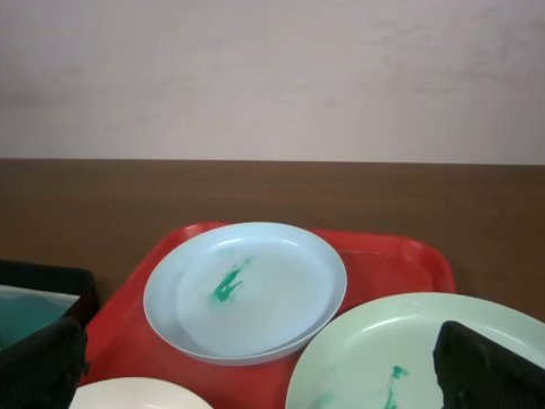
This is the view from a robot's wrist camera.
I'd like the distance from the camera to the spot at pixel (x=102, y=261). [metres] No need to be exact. 0.42 metres
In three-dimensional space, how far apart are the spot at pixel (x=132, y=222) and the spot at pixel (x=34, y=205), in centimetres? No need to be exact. 20 centimetres
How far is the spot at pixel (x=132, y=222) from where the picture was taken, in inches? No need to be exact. 20 inches
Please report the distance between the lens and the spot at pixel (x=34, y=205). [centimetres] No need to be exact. 57 centimetres
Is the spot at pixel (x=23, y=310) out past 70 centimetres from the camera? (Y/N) N
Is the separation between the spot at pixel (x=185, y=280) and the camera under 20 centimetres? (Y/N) N
